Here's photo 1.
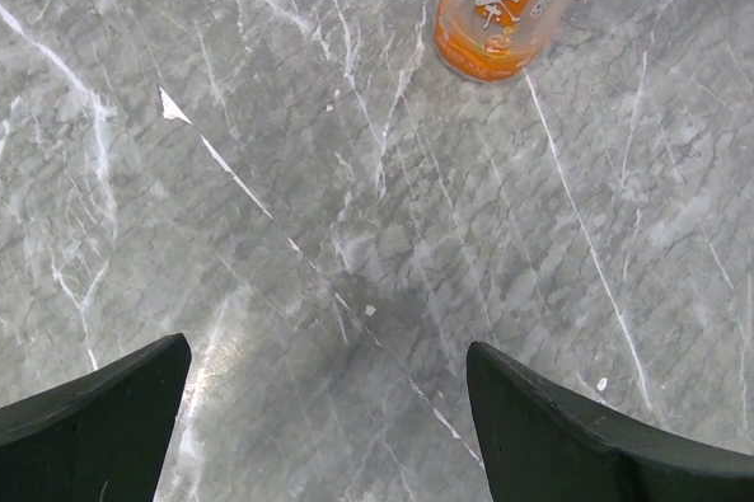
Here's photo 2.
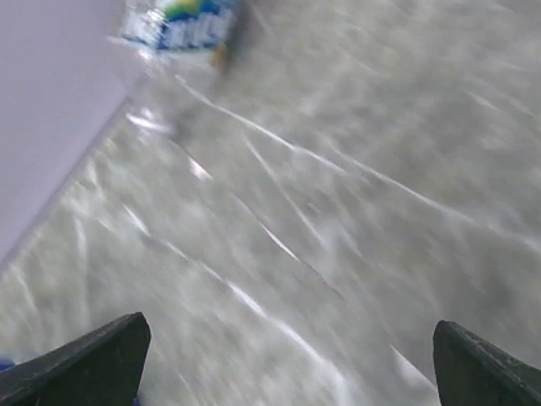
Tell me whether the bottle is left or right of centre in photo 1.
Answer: Right.
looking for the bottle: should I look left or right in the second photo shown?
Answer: Left.
